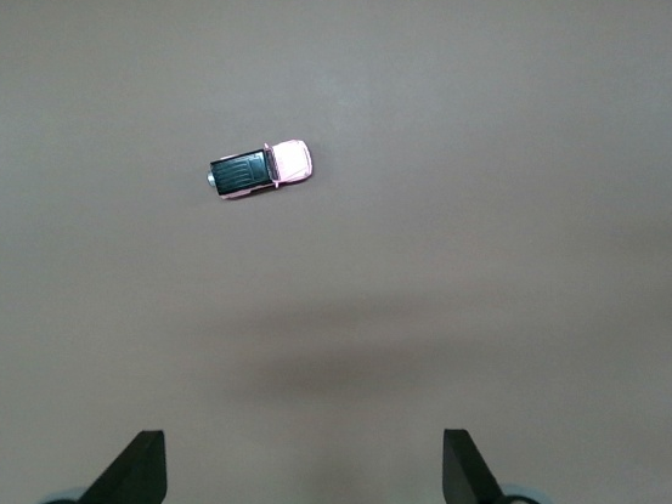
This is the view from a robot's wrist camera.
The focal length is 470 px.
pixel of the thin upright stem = Not in the image.
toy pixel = (x=259, y=171)
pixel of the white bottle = No white bottle in view.
